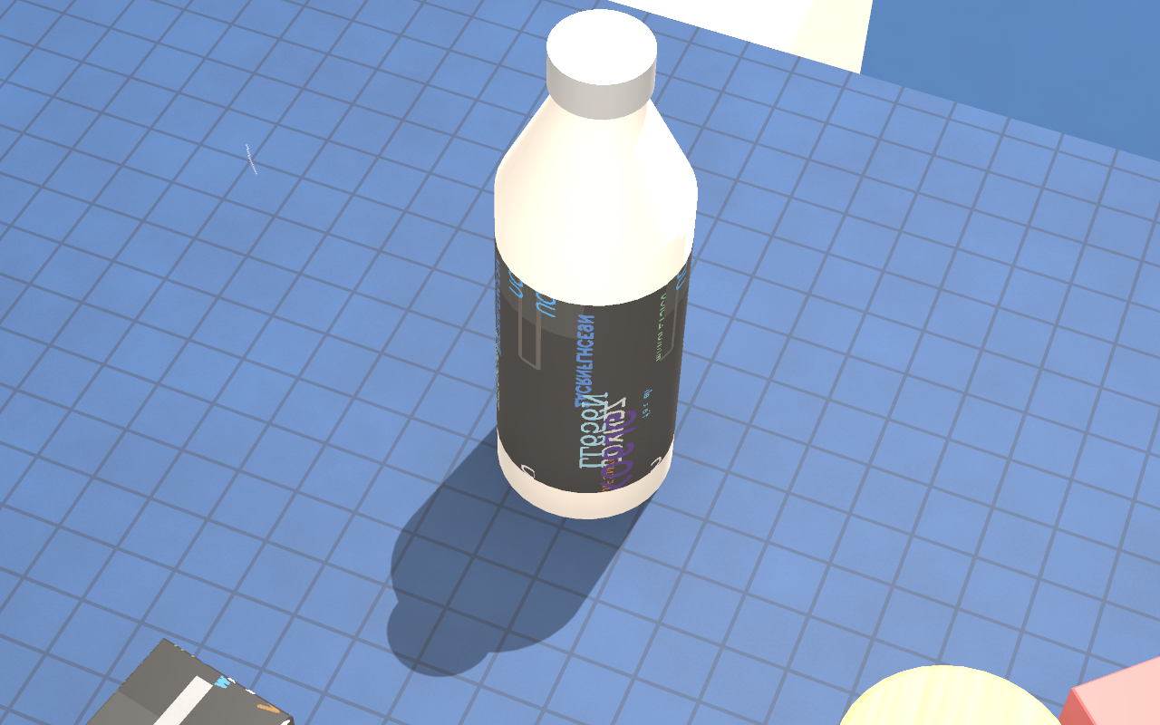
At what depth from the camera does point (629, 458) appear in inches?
26.10

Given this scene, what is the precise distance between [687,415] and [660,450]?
41mm

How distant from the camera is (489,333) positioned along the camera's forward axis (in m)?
0.733

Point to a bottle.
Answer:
[592,277]

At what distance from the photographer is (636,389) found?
636 mm

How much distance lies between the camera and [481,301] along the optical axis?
74.3 centimetres

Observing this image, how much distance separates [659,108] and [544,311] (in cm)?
22.1

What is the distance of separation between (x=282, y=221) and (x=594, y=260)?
214 millimetres

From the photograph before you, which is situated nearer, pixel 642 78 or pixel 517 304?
pixel 642 78

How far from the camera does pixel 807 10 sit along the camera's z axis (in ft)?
7.323

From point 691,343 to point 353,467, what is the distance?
12.8cm

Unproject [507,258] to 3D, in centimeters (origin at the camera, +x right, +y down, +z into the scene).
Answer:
(-2.1, -3.0, 60.5)

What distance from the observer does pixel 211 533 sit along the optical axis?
26.67 inches

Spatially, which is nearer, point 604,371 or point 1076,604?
point 604,371

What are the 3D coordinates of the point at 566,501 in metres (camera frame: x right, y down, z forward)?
(-0.004, 0.046, 0.678)

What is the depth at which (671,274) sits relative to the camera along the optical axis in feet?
1.982

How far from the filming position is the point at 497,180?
0.603 meters

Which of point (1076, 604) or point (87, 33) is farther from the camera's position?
point (87, 33)
